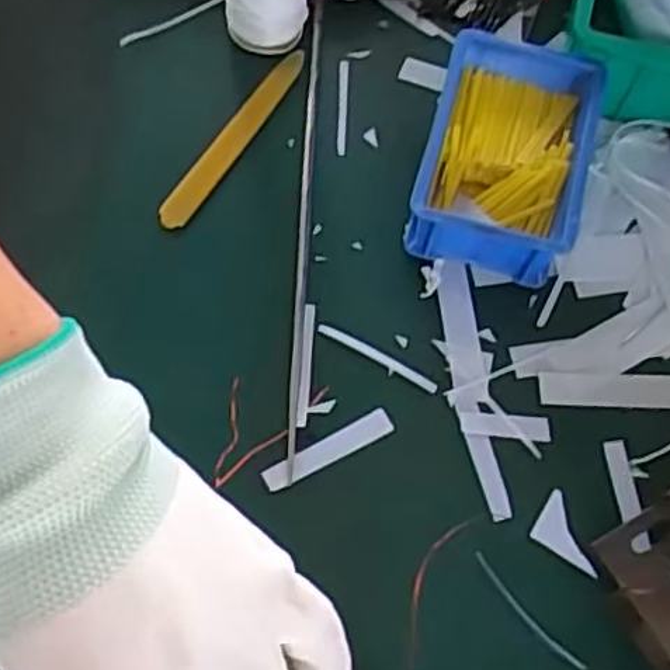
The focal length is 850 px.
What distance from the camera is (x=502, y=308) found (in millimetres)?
536

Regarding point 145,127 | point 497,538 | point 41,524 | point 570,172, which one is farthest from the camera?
point 145,127

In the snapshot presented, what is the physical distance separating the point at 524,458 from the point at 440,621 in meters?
0.11

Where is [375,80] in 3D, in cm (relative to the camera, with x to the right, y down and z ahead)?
(2.9, -18.0, 60.6)

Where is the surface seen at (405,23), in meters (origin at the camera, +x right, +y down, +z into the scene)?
(0.051, -0.229, 0.630)

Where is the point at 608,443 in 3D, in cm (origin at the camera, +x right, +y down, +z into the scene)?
(16.0, 6.3, 50.3)

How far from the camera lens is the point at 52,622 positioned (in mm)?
225

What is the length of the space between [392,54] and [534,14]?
114mm

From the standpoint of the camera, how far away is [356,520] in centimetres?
47.9

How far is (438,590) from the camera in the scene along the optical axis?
45.9 centimetres

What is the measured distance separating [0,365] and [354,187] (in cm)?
36.5

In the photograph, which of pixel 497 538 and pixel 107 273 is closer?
pixel 497 538

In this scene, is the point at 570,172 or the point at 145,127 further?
the point at 145,127

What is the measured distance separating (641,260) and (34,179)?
403 millimetres

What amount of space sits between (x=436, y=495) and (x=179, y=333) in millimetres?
185

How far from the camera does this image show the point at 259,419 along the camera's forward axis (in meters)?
0.50

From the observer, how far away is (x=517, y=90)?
0.57 meters

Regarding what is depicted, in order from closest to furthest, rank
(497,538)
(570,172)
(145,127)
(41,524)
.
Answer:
(41,524) → (497,538) → (570,172) → (145,127)

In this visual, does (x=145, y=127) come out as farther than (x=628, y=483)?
Yes

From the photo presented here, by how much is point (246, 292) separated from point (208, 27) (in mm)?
216

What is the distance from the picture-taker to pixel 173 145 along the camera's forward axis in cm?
57.6

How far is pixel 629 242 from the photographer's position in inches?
22.01

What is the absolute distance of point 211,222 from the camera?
55.3 cm
